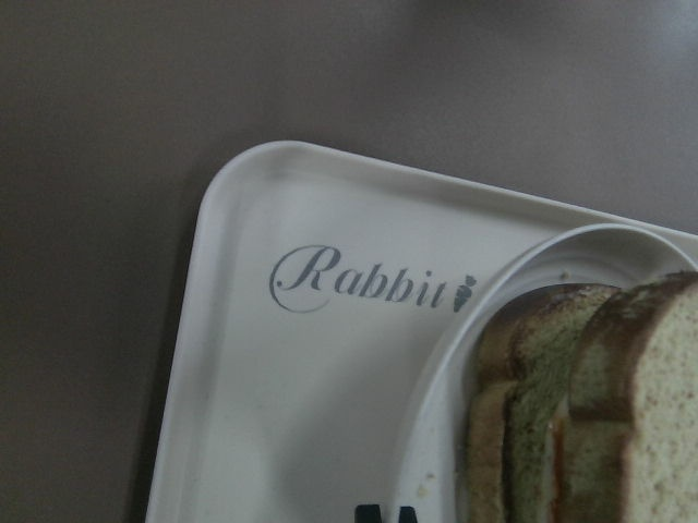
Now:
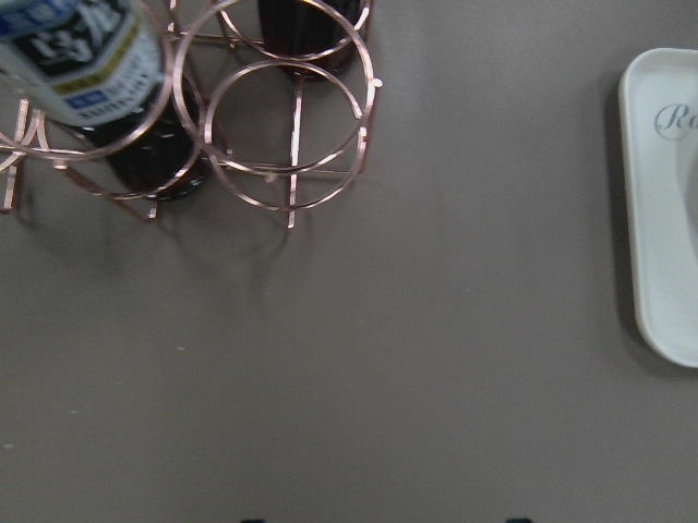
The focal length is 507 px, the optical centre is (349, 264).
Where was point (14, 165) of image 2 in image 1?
out of view
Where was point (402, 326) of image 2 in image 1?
out of view
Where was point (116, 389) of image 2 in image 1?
out of view
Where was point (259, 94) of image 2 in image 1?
out of view
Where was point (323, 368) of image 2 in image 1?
out of view
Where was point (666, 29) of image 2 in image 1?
[338, 107]
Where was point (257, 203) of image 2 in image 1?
out of view
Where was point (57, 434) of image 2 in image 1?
out of view
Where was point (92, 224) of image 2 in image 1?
out of view
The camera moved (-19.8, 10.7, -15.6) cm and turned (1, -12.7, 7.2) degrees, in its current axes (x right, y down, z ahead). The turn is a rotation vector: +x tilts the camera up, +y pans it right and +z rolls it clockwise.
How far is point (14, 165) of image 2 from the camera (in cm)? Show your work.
In image 1: out of view, so can't triangulate
Depth ≈ 31.8 cm
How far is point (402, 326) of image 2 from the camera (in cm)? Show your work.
In image 1: out of view, so can't triangulate
Depth ≈ 32.3 cm
